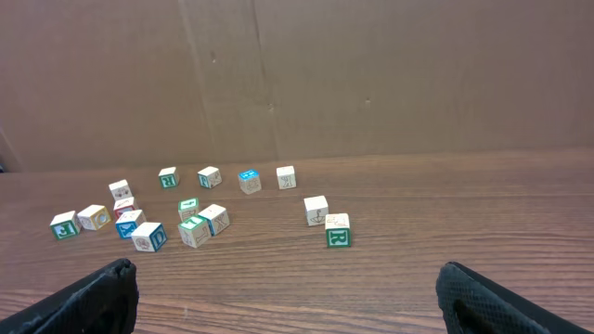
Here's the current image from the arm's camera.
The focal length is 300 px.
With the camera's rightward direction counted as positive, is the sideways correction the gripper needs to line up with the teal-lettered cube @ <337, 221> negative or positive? positive
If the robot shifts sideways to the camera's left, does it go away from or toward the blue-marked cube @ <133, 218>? toward
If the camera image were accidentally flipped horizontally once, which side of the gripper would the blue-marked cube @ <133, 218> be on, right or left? right
